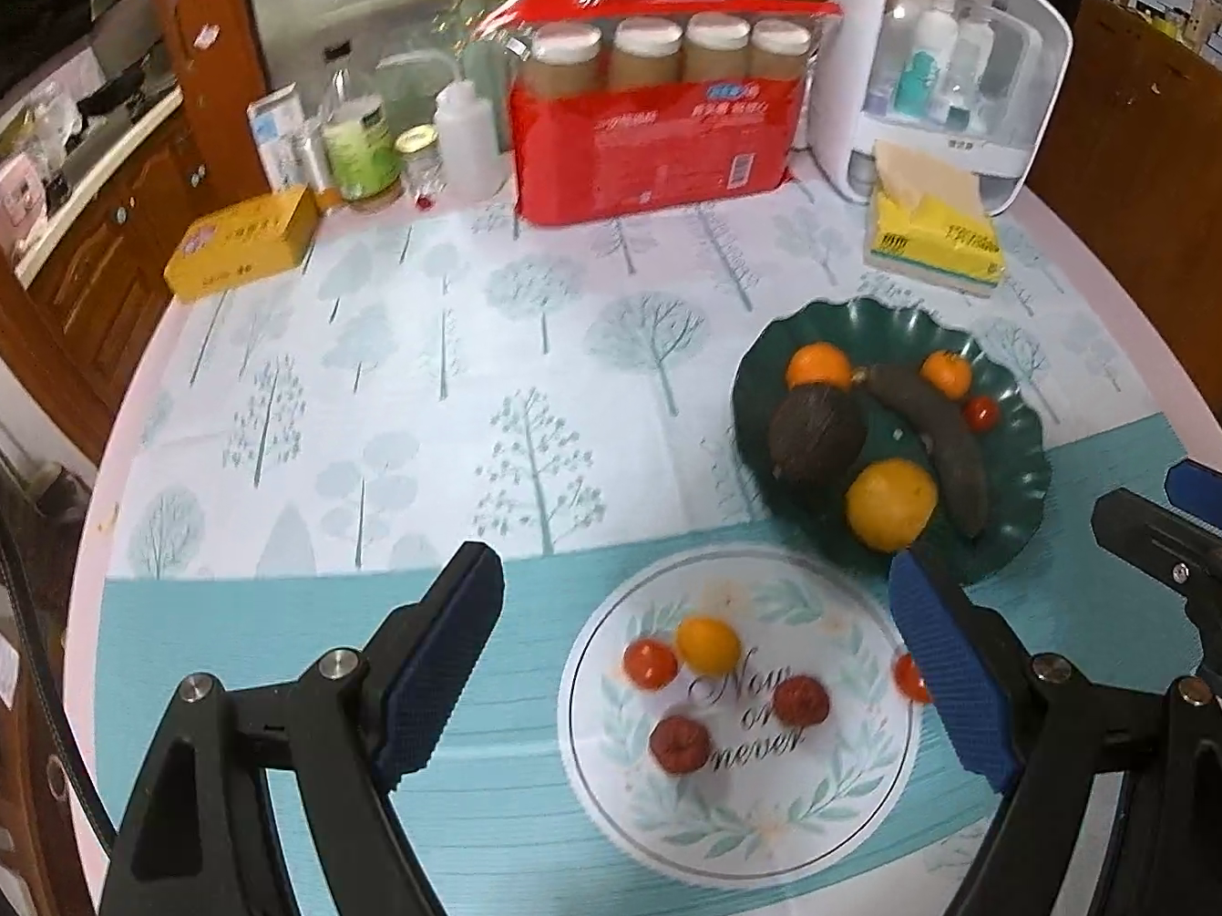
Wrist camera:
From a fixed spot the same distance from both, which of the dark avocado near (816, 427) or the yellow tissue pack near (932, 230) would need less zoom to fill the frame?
the yellow tissue pack
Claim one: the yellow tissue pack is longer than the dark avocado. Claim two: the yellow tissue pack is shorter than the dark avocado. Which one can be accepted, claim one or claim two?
claim one
